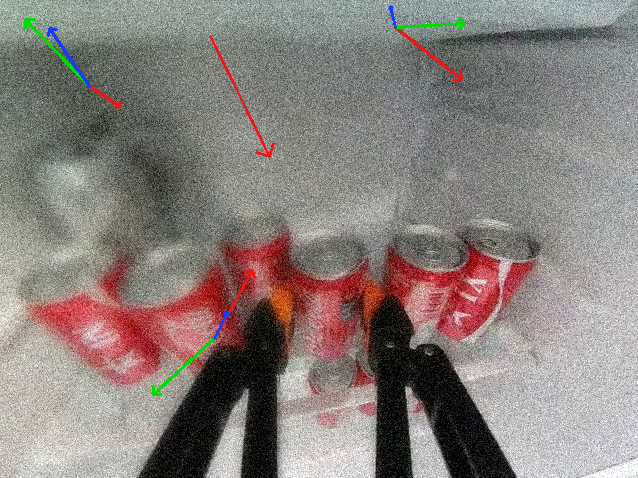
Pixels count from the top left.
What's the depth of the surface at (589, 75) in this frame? It's 144 millimeters away.
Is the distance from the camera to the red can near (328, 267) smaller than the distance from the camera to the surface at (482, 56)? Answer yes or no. yes
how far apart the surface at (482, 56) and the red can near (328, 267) Best guess: 257 millimeters.
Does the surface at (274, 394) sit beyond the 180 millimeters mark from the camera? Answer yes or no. no
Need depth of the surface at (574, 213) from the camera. That's 166 millimeters.
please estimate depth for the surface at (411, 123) The surface at (411, 123) sits about 339 millimeters away.
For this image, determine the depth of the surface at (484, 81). The depth is 224 millimeters.
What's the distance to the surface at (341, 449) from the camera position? The surface at (341, 449) sits about 282 millimeters away.
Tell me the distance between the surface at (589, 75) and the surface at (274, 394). About 263 millimeters apart.
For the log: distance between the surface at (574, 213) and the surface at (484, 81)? It comes to 150 millimeters.
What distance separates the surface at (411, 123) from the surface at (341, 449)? It's about 437 millimeters.
